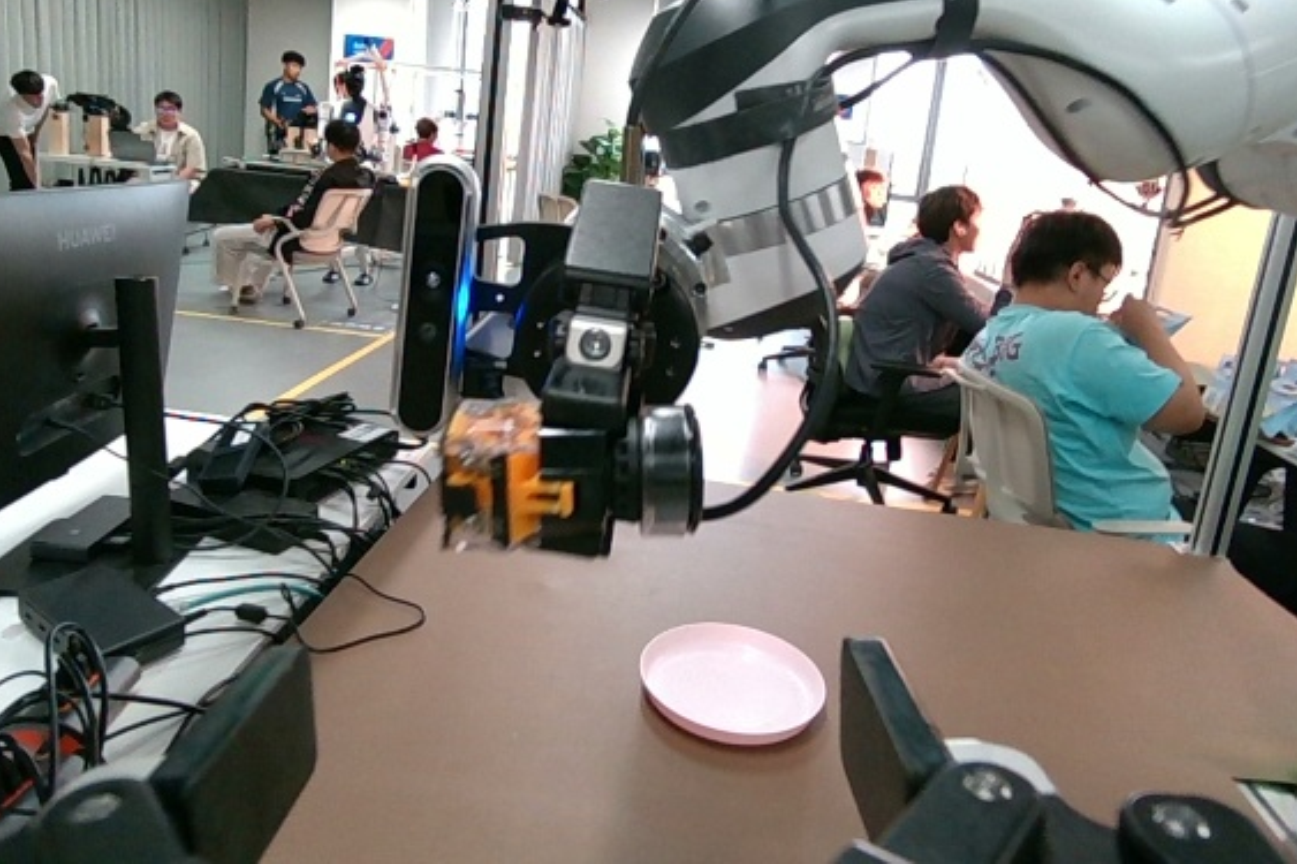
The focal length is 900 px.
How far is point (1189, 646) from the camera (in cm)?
110.5
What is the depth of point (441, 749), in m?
0.78
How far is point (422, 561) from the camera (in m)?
1.12
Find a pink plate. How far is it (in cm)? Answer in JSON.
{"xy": [733, 678], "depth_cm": 90.5}
